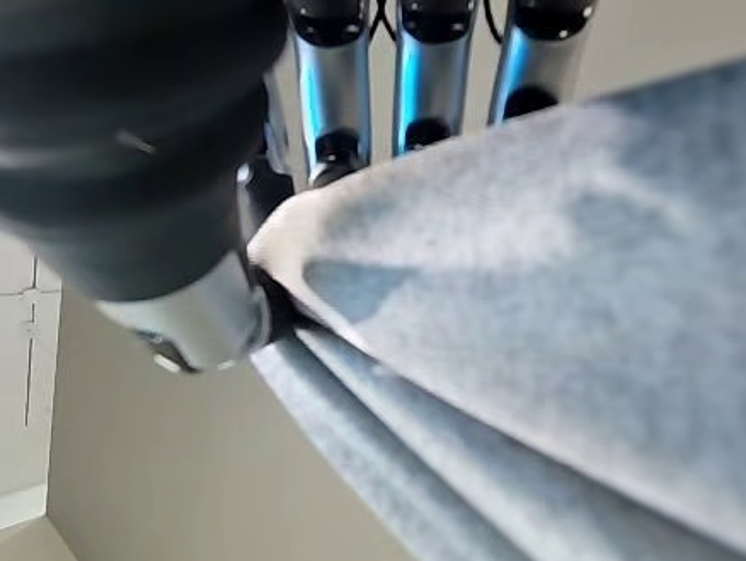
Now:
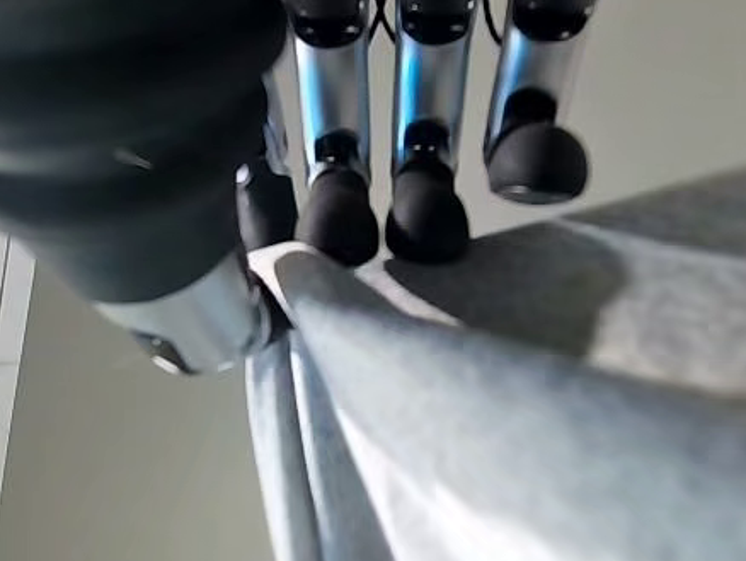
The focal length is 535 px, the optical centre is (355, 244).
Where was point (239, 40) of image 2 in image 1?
on the gripper
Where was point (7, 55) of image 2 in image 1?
on the gripper
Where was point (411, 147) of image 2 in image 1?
on the gripper
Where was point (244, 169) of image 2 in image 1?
on the gripper
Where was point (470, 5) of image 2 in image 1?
on the gripper
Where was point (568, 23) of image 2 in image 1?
on the gripper
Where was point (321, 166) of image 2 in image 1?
on the gripper
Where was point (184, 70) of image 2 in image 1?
on the gripper
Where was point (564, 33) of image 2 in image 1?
on the gripper
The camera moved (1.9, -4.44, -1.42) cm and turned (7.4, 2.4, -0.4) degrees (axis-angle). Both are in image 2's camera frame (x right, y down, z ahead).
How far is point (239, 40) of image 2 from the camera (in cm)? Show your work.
In image 1: it moves with the camera, so can't triangulate
Depth ~ 6.0 cm
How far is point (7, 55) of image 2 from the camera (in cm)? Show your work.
In image 1: it moves with the camera, so can't triangulate
Depth ~ 5.0 cm
